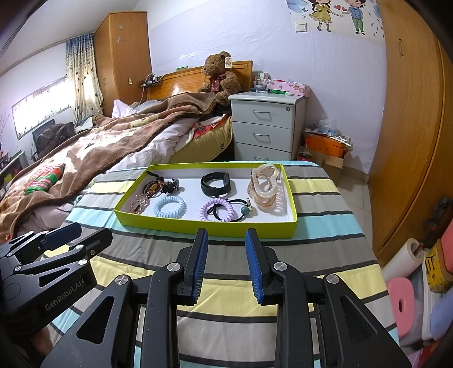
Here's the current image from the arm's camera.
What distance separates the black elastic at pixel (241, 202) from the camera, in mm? ~278 millimetres
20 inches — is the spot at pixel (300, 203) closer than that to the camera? yes
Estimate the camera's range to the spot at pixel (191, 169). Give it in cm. ~34.1 centimetres
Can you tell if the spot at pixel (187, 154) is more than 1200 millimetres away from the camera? no
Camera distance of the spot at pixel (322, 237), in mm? ~208 millimetres
